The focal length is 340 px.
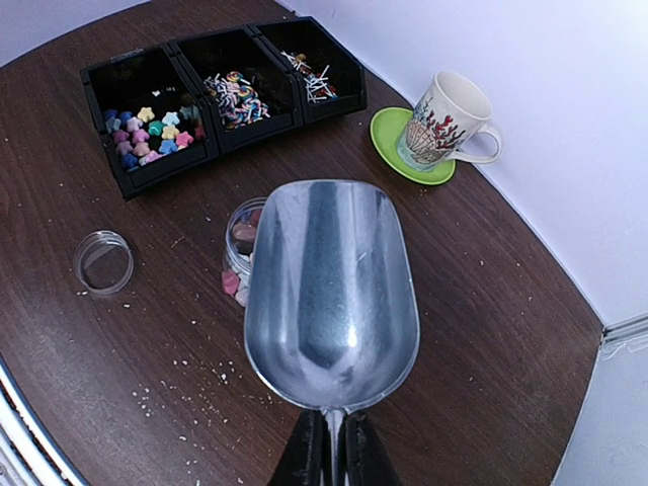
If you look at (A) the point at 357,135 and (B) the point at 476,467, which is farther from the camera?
(A) the point at 357,135

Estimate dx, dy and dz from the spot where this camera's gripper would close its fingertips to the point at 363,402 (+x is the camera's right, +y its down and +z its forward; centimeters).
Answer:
(0.8, -0.7, 0.0)

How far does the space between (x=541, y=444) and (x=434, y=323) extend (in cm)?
27.1

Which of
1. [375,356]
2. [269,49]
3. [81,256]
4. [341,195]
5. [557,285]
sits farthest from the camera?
[557,285]

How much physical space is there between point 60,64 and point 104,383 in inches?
19.33

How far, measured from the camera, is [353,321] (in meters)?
0.124

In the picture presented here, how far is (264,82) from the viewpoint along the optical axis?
0.439 meters

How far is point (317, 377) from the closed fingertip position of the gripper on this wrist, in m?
0.020

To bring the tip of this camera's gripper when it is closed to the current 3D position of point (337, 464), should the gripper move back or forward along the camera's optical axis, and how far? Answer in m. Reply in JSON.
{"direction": "back", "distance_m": 0.018}

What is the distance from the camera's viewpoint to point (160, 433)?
0.262 m

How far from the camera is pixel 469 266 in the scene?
0.463m

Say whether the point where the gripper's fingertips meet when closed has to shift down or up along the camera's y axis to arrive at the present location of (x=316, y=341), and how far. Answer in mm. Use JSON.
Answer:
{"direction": "up", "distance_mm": 18}

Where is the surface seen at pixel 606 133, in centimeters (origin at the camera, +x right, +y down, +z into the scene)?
(41.9, -16.2, 38.3)

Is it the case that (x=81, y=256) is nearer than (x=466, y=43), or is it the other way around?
(x=81, y=256)

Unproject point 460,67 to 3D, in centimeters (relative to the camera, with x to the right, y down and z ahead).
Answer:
(21.9, -29.0, 49.7)

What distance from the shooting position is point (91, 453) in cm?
22.8

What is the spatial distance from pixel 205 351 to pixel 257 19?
592mm

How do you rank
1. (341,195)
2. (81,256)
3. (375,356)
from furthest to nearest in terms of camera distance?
(81,256) > (341,195) > (375,356)

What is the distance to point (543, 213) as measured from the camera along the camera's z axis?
0.541 metres

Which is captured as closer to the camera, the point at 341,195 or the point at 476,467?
the point at 341,195

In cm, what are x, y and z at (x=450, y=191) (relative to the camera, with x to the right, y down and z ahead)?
(18.9, -7.6, 51.4)

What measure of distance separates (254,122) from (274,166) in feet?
0.209

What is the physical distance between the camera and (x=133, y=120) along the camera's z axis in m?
0.368

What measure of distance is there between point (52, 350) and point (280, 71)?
0.418 m

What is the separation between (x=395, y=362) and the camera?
0.107 meters

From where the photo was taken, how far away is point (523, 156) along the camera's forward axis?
51.1 cm

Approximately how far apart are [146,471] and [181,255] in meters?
0.226
